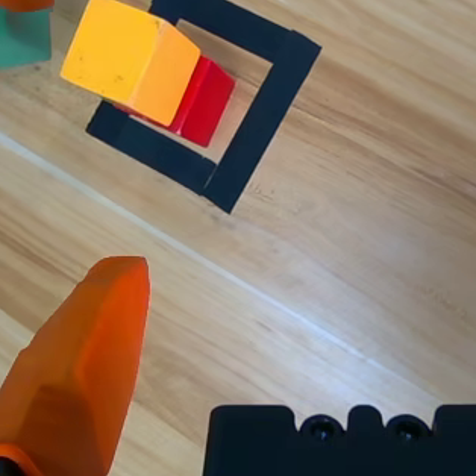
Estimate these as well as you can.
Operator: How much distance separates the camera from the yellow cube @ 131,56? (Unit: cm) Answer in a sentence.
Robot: Seen from the camera, the yellow cube @ 131,56 lies at a depth of 25.3 centimetres.
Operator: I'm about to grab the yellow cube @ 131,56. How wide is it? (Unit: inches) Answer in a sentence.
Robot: To grasp the yellow cube @ 131,56, the gripper must open about 2.1 inches.
